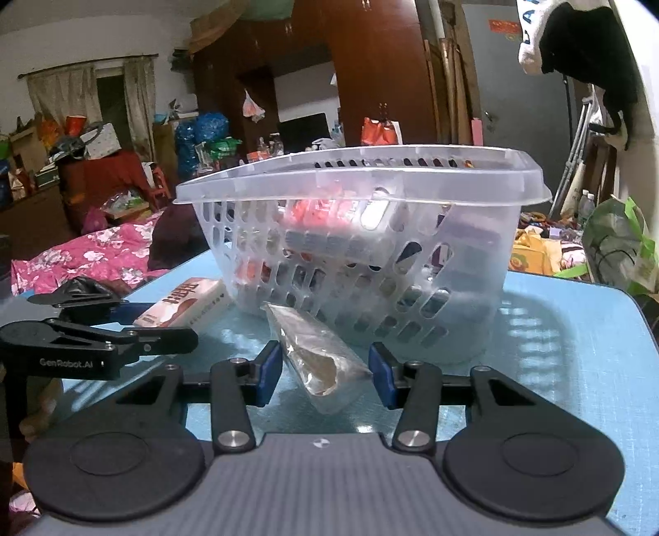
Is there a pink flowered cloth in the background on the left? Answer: Yes, there is.
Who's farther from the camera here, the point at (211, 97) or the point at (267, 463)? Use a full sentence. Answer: Of the pair the point at (211, 97) and the point at (267, 463), the one farther out is the point at (211, 97).
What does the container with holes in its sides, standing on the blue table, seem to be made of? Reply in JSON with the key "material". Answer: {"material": "plastic"}
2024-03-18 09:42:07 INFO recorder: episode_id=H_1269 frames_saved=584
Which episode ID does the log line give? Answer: H_1269
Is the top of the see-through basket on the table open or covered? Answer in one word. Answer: Open
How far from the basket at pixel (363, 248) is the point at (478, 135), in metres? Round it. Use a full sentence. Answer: The real-world distance between the point at (478, 135) and the basket at pixel (363, 248) is approximately 2.5 metres.
